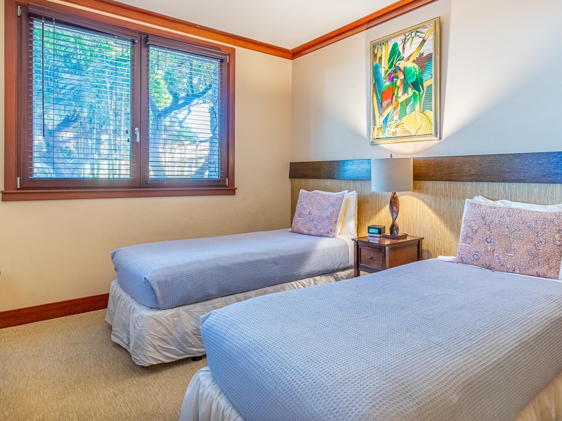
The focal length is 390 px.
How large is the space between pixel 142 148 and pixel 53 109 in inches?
27.1

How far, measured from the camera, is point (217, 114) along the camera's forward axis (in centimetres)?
393

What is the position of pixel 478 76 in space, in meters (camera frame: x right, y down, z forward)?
(1.36, -0.93, 2.59)

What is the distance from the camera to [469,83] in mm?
2645

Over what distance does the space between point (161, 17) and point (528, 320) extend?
3.58 m

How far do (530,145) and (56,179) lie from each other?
3.40 metres

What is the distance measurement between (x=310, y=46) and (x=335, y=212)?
187cm

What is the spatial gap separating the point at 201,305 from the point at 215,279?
0.60ft

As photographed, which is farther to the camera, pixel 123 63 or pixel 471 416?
pixel 123 63

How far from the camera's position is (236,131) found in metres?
4.04

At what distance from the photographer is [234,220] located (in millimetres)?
4089

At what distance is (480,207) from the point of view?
7.65 ft

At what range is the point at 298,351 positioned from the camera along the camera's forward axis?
1221mm

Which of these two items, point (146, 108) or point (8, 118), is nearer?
point (8, 118)

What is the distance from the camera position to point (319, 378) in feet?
3.54

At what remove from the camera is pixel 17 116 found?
9.86 feet

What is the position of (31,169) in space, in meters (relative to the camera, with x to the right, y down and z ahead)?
(-1.85, -0.31, 3.10)

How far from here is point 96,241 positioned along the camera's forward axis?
3393 mm

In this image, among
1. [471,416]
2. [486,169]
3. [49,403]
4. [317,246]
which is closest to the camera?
[471,416]

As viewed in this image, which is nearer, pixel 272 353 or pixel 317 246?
pixel 272 353

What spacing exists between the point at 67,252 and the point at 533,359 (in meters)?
3.25

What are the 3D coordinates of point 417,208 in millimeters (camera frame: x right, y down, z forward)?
(1086, -19, 3026)

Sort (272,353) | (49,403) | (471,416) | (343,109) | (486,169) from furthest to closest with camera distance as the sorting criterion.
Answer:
(343,109), (486,169), (49,403), (272,353), (471,416)
